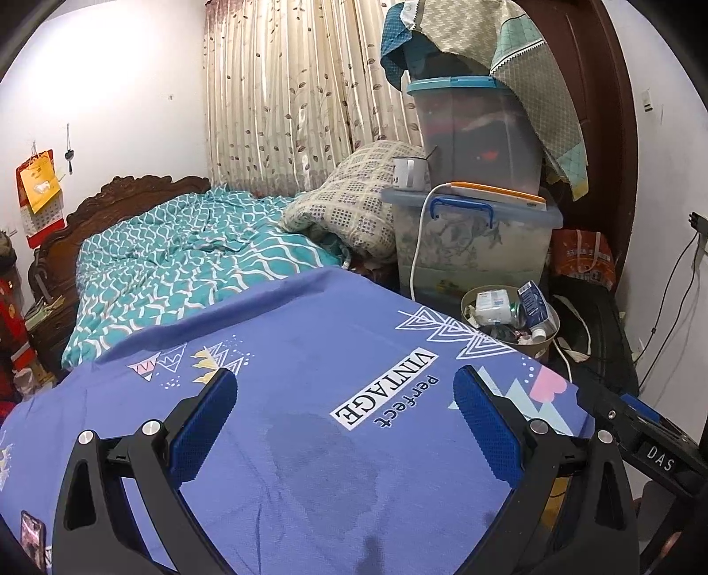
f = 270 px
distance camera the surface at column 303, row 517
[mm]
185 millimeters
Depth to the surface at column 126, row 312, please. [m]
0.63 meters
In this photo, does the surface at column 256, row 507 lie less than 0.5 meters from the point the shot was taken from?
Yes
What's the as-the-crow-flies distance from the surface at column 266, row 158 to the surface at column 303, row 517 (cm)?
196 centimeters
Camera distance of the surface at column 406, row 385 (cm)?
33 centimeters
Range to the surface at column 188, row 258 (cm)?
102 centimeters
